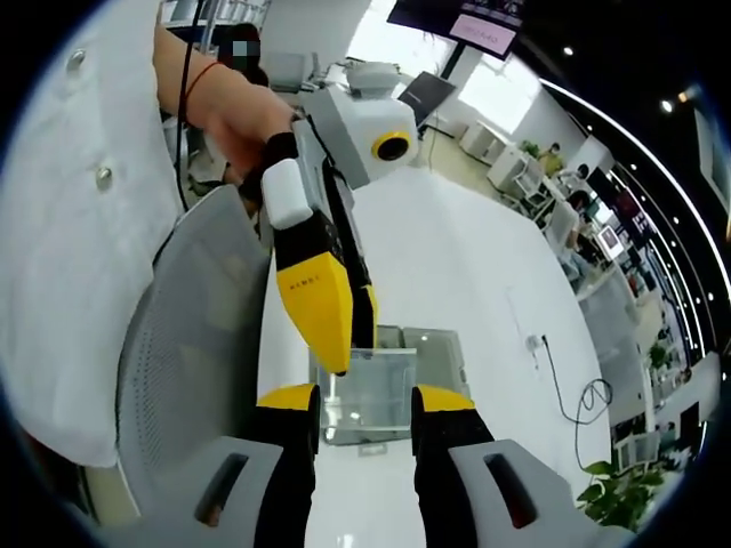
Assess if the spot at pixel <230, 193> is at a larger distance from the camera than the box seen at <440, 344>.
No
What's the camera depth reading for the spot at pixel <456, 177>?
2.938 m
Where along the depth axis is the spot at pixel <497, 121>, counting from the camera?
3.819 m
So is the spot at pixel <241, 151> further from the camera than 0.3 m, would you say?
No
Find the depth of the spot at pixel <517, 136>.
3.976 m
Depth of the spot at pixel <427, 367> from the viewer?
0.346 m
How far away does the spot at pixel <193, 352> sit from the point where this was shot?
0.205 m
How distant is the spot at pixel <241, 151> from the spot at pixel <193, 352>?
0.209 m
